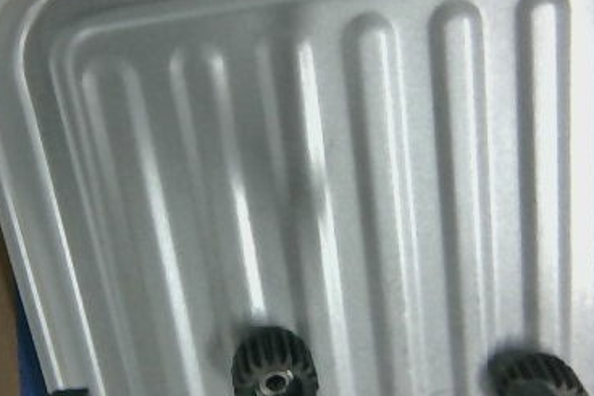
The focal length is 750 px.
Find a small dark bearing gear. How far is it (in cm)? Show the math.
Location: (271, 370)
Opposite edges: (232, 382), (313, 369)
Span in the image = √((313 - 232)² + (382 - 369)²) = 82 px
Real span ≈ 2.1 cm
Distance from the camera = focal length · real span / span in the image = 750 · 2.1 / 82 = 19.2 cm
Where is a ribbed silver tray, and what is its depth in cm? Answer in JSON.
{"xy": [425, 128], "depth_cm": 18.0}
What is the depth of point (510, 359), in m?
0.202
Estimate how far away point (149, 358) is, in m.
0.197
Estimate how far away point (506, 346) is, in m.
0.200
